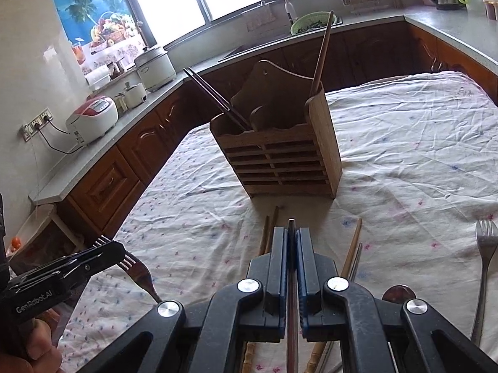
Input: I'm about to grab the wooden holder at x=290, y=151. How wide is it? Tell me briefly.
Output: 16.4 cm, roughly.
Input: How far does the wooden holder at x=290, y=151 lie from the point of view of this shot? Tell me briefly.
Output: 31.5 cm, roughly.
